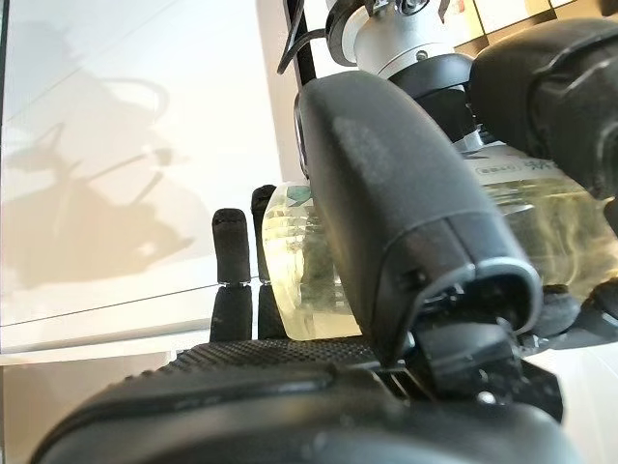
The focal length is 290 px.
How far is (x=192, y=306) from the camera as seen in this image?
1.301ft

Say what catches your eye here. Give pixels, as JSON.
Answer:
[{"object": "bottle", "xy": [294, 261]}]

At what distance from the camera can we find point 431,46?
0.152m

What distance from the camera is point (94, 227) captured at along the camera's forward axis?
50.6 cm

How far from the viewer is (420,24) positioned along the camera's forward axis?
15.2 cm

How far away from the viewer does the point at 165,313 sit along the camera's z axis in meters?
0.420
